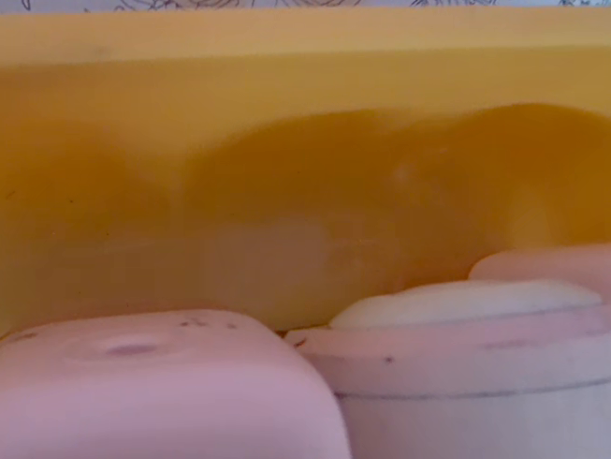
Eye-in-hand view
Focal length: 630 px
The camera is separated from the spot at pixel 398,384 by 4 inches.
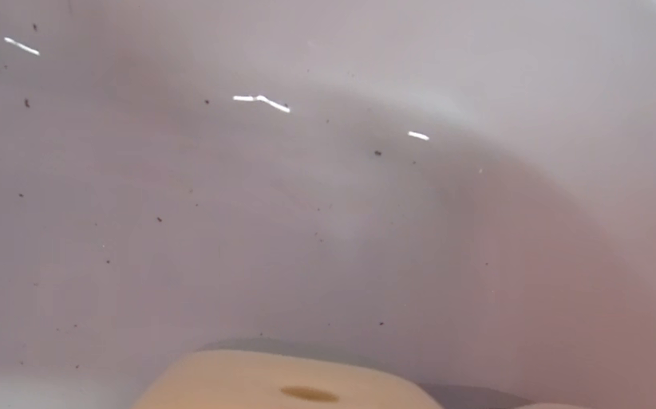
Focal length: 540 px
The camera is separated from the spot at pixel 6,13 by 5 inches.
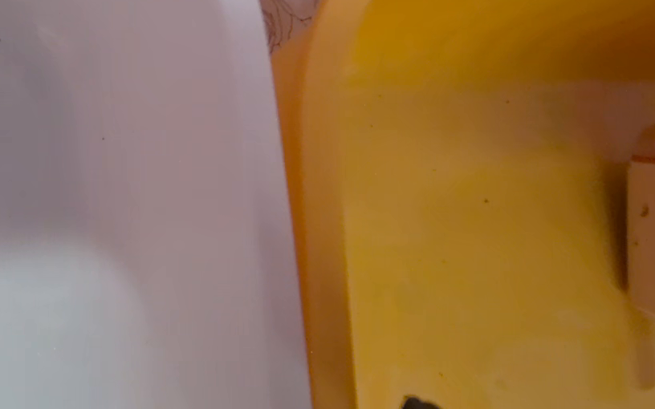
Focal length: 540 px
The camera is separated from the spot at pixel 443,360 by 8 inches.
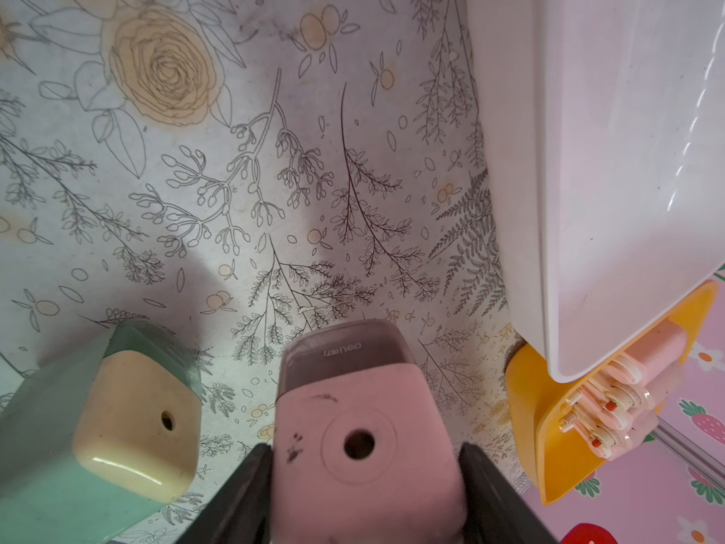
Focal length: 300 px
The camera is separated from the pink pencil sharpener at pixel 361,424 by 4 inches.
